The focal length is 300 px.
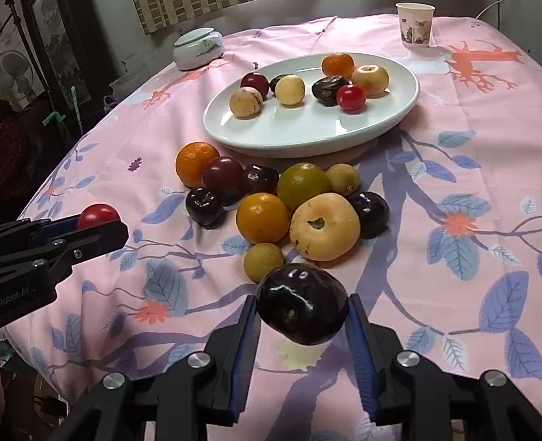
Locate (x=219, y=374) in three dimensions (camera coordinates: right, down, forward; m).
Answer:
(-0.015, 0.042, 0.074)

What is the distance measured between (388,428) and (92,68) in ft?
6.548

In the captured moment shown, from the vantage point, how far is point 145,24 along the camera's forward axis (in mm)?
1184

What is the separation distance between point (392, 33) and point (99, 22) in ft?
5.543

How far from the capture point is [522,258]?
0.142m

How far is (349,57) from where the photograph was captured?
1.150 feet

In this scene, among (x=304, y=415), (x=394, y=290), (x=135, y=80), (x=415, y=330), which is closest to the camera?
(x=304, y=415)

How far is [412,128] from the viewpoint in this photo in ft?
0.867

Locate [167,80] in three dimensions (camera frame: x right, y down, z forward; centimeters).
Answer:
(-26.6, -34.5, 65.5)

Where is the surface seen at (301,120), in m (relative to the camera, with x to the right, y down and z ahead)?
(0.032, -0.114, 0.323)

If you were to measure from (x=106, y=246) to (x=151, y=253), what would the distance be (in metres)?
0.091

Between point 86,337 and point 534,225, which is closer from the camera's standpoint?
point 534,225

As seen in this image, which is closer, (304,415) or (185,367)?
(185,367)

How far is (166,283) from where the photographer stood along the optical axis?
0.219 metres

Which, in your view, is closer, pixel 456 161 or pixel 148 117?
pixel 456 161

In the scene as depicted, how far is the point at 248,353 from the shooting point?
0.089 m

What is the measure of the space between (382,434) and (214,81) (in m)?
0.551

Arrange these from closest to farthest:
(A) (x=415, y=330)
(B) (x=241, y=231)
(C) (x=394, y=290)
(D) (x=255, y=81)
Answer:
(A) (x=415, y=330) → (C) (x=394, y=290) → (B) (x=241, y=231) → (D) (x=255, y=81)

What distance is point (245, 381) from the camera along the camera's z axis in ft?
0.269

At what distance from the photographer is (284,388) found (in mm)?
130

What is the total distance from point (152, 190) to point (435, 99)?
346mm

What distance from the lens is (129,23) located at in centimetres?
127.8

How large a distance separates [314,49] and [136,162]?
1.318 ft
